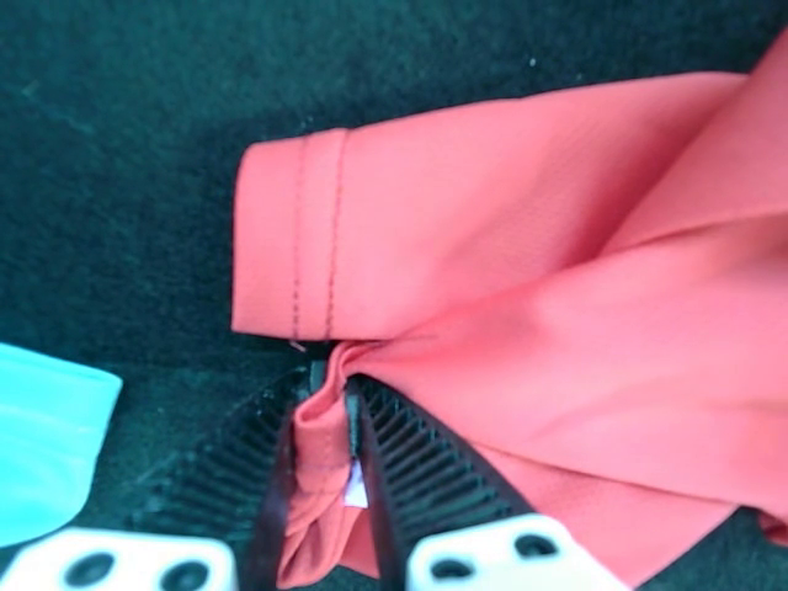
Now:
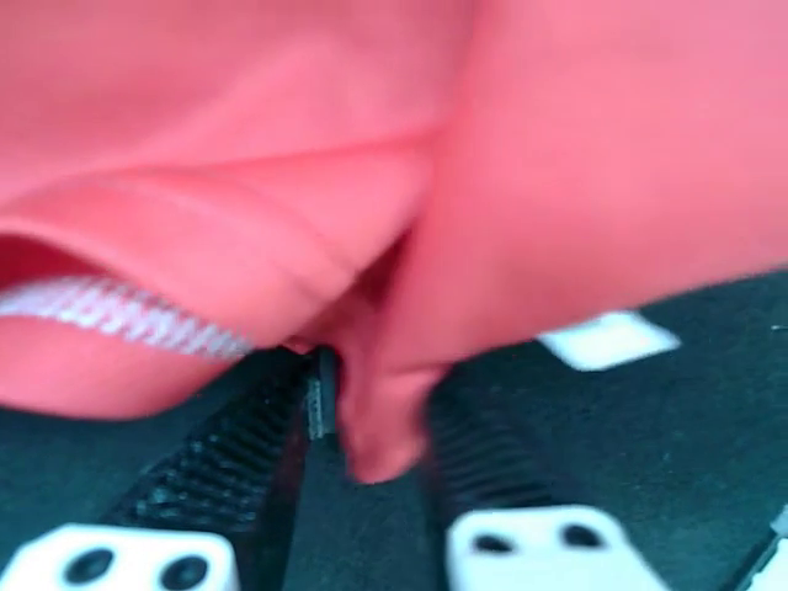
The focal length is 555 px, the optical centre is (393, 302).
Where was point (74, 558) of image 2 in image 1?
on the gripper
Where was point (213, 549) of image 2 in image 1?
on the gripper
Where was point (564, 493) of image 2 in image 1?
on the gripper
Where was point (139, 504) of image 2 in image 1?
on the gripper
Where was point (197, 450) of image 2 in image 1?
on the gripper
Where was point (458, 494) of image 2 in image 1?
on the gripper
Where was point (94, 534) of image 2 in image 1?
on the gripper
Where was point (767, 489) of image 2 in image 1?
out of view
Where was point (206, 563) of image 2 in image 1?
on the gripper
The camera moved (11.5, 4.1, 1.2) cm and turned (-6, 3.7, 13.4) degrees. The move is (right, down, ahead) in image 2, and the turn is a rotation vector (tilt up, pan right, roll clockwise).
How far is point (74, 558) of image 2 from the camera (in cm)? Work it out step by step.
In image 1: it moves with the camera, so can't triangulate
Depth ≈ 7.2 cm
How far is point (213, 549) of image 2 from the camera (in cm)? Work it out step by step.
In image 1: it moves with the camera, so can't triangulate
Depth ≈ 7.5 cm
